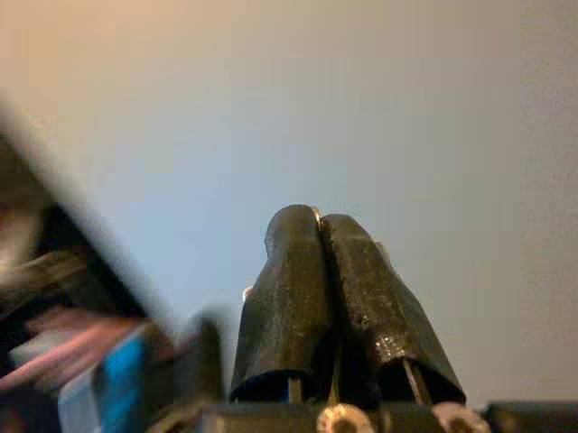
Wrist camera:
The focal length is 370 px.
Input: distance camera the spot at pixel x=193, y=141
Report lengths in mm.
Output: That's 501 millimetres.
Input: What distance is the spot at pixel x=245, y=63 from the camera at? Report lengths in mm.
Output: Maybe 472 millimetres.
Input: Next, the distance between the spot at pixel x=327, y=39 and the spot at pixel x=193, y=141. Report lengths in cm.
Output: The distance is about 21.8 centimetres.
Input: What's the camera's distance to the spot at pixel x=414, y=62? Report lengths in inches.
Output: I'd say 18.6 inches.
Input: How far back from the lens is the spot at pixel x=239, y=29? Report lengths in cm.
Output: 44.7 centimetres from the camera.
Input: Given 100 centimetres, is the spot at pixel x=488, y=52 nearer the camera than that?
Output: yes
